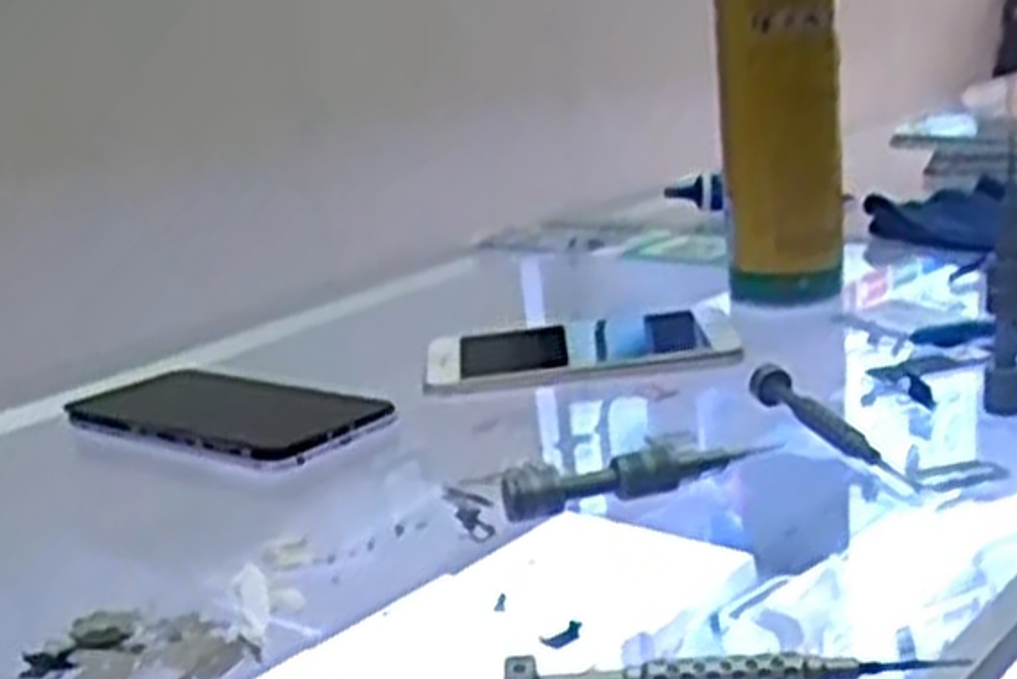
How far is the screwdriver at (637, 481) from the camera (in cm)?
52.5
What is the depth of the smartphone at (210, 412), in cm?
63.7
